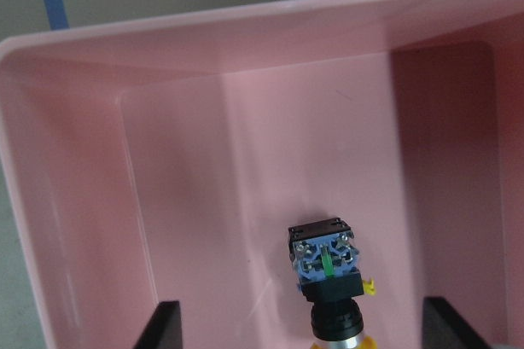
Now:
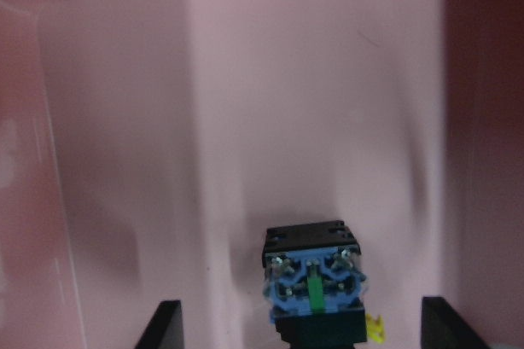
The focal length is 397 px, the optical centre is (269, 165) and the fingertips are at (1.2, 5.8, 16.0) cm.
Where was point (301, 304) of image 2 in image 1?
[319, 273]
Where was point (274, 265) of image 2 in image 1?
[298, 250]
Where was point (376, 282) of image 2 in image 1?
[366, 254]
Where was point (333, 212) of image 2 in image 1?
[332, 212]
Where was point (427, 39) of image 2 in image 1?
[382, 92]
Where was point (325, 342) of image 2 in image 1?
[337, 297]
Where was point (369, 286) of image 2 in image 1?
[362, 257]
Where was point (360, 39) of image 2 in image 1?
[338, 95]
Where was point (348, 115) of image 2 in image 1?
[335, 146]
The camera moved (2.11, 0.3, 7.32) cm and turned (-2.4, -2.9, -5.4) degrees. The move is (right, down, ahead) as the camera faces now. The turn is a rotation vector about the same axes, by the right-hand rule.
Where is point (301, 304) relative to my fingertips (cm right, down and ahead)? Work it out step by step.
Same point in image 1: (319, 273)
Lens distortion: small
Corrected for the turn = (319, 273) rotated by (2.4, 2.9, 5.4) degrees = (329, 261)
Parallax in y = 261 - 304 = -43 px
Pixels from centre = 261 - 165 = 96 px
Depth = (focal length * move down - pixels from centre * move ahead) / parallax = (397 * 0.3 - 96 * 7.32) / (-43) = (119.1 - 702.72) / (-43) = -583.62 / (-43) = 13.6 cm
Right of the camera = (x - centre x) * depth / focal length = (301 - 269) * 13.6 / 397 = 1.1 cm
Down from the camera = (y - centre y) * depth / focal length = (304 - 165) * 13.6 / 397 = 4.8 cm
Offset = (right, down, depth) - fingertips = (1.1, 4.8, 13.6) - (1.2, 5.8, 16.0) = (-0.1, -1.0, -2.4) cm
Would the fingertips close on that exact spot? maybe
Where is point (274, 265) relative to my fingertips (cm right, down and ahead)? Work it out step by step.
Same point in image 1: (298, 250)
Lens distortion: small
Corrected for the turn = (298, 250) rotated by (2.4, 2.9, 5.4) degrees = (311, 236)
Parallax in x = 311 - 274 = 37 px
Pixels from centre = 311 - 269 = 42 px
Depth = (focal length * move right - pixels from centre * move ahead) / parallax = (397 * 2.11 - 42 * 7.32) / 37 = (837.67 - 307.44) / 37 = 530.23 / 37 = 14.3 cm
Right of the camera = (x - centre x) * depth / focal length = (274 - 269) * 14.3 / 397 = 0.2 cm
Down from the camera = (y - centre y) * depth / focal length = (265 - 165) * 14.3 / 397 = 3.6 cm
Offset = (right, down, depth) - fingertips = (0.2, 3.6, 14.3) - (1.2, 5.8, 16.0) = (-1.0, -2.2, -1.7) cm
Would the fingertips close on that exact spot? no
